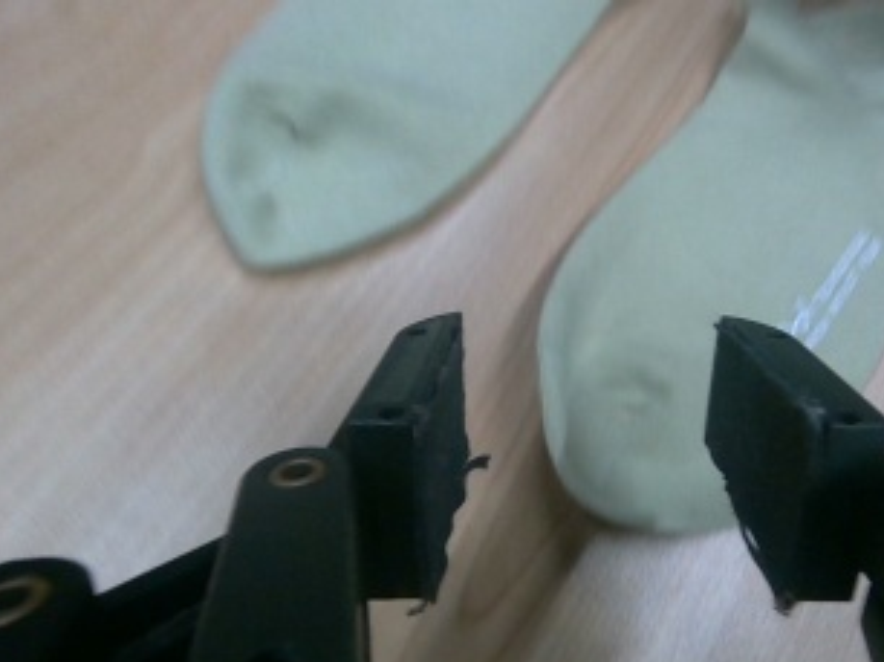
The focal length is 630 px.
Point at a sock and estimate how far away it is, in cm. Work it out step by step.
Location: (781, 221)
Edges: (645, 167), (880, 354)
Size in pixels = sqrt((880 - 645)^2 + (354 - 167)^2) = 300 px
Physical size ≈ 7.8 cm
Depth = focal length * physical size / size in pixels = 630 * 7.8 / 300 = 16.4 cm
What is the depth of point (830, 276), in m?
0.162
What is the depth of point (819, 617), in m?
0.134
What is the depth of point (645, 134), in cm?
17.8
